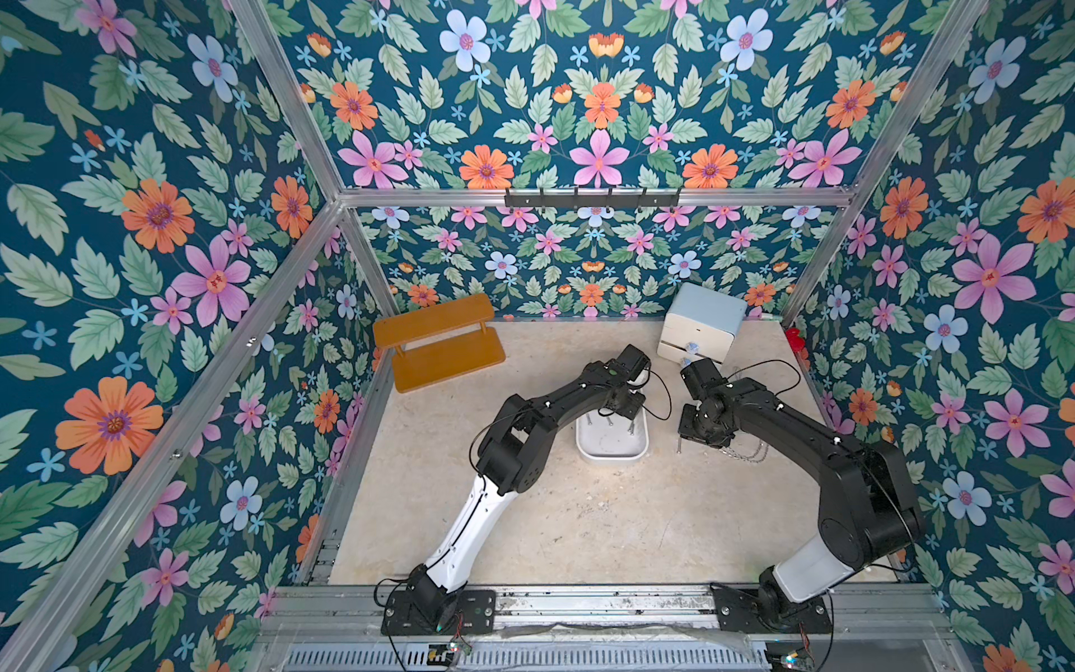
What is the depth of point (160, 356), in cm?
57.0
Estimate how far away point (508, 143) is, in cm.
86.4
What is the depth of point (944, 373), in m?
0.75
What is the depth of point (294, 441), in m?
0.85
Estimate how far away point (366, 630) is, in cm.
73.2
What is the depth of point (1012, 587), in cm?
63.8
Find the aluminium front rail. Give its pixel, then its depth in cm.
(893, 627), 73.9 cm
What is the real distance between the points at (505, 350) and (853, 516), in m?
0.88
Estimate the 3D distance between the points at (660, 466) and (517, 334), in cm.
54.3
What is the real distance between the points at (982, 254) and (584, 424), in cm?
79.7
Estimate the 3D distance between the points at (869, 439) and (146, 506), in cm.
128.9
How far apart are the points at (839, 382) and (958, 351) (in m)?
0.32
